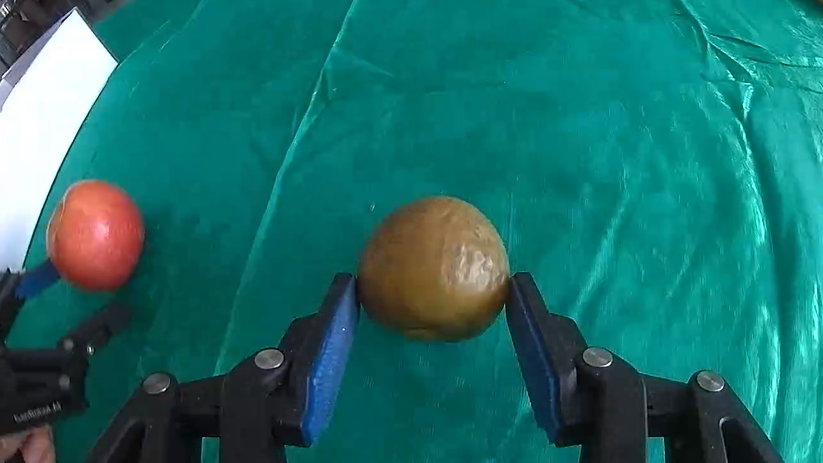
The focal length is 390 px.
1. If the brown kiwi slides right in the image, does the sideways gap between it and the apple get smaller?
No.
2. If I drag the apple straight toward the brown kiwi, which way does it move in the image, left or right?
Right.
